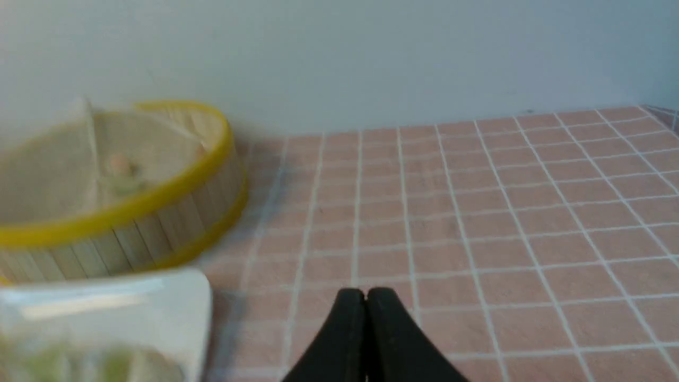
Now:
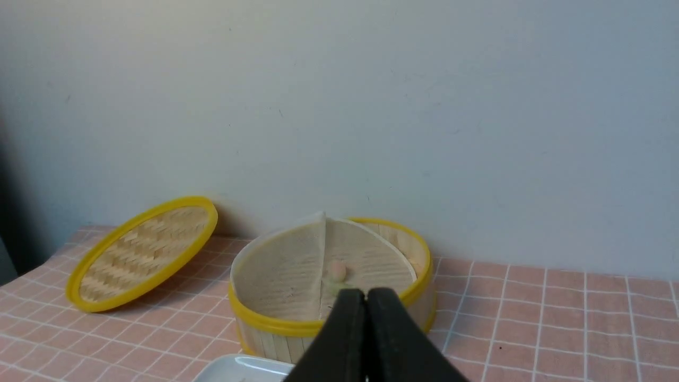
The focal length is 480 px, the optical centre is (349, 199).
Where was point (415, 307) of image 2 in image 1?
[217, 184]
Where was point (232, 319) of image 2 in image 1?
out of view
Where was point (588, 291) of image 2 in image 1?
[401, 142]
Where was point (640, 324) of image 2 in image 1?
[451, 161]
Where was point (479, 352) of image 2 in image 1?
[298, 220]
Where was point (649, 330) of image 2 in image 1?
[460, 164]
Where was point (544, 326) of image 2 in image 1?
[362, 181]
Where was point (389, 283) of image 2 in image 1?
[188, 170]
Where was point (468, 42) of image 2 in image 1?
out of view
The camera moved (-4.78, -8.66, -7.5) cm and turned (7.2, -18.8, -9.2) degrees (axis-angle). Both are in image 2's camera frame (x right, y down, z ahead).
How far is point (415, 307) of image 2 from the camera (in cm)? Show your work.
Match in image 1: (217, 184)
Lens distortion: small
Corrected for the turn = (217, 184) rotated by (-7.2, 18.8, 9.2) degrees = (376, 236)
Disparity in y = 236 - 307 = -71 px
Pixels from centre = 236 - 199 = 37 px
Depth = (focal length * move down - pixels from centre * move ahead) / disparity = (480 * (-8.66) - 37 * (-7.5)) / (-71) = (-4156.8 - (-277.5)) / (-71) = -3879.3 / (-71) = 54.6 cm
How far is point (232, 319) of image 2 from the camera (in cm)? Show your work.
Match in image 1: out of view, so can't triangulate
Depth by eye: about 65.5 cm
